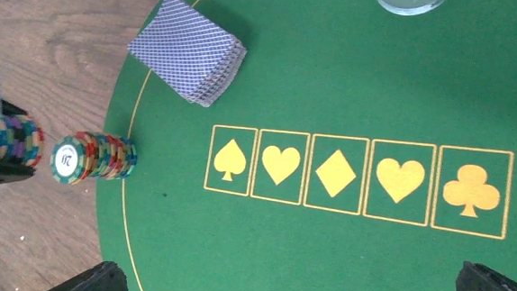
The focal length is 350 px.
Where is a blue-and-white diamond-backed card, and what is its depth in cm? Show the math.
Location: (196, 58)
Edges: (166, 82), (211, 21)
Apparent size = √((211 - 166)² + (82 - 21)²) = 76 px
Physical size ≈ 6.0 cm
Depth = focal length · physical size / apparent size = 350 · 6.0 / 76 = 27.6 cm
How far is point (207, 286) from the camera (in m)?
0.290
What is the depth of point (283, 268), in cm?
26.8
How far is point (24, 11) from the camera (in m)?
0.427
